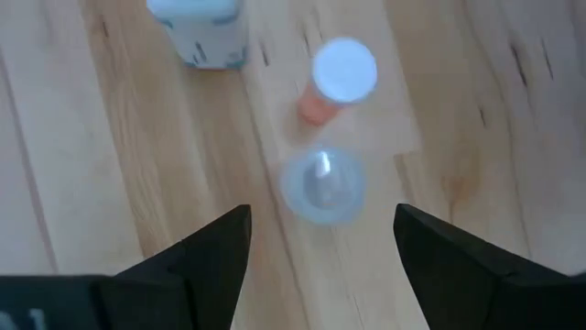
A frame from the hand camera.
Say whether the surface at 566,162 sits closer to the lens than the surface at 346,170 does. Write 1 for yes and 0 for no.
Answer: 0
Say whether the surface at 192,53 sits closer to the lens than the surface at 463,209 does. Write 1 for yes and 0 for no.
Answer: 1
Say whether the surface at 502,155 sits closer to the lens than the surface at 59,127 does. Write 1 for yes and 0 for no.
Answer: 0
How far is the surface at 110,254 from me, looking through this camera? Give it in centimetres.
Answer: about 16.4 centimeters
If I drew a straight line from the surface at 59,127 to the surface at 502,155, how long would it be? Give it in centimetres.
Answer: about 26.8 centimeters
